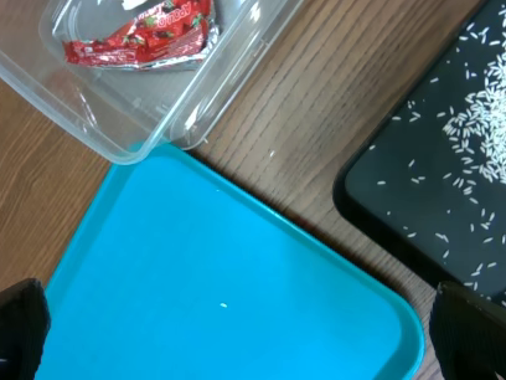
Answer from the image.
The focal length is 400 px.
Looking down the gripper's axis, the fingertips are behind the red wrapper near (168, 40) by 0.26 m.
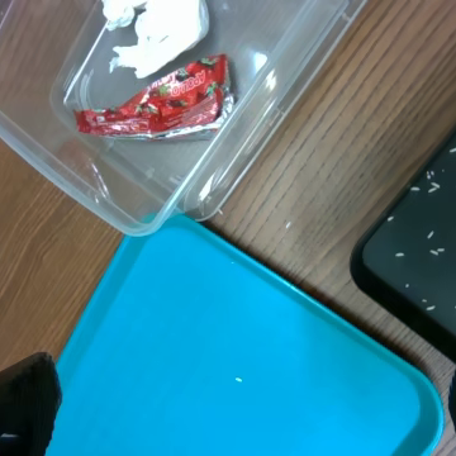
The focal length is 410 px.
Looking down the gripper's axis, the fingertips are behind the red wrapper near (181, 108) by 0.26 m.
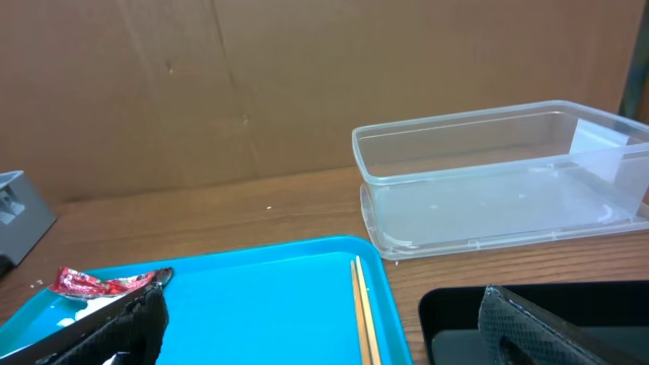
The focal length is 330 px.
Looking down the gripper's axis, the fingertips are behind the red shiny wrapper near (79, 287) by 0.21 m.
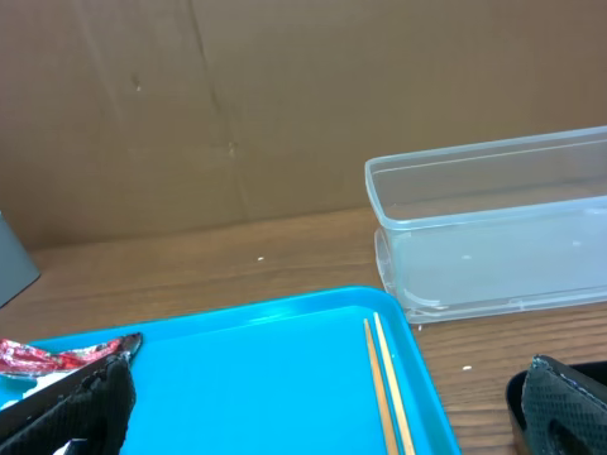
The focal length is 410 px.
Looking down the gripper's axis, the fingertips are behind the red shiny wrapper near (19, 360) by 0.21 m.
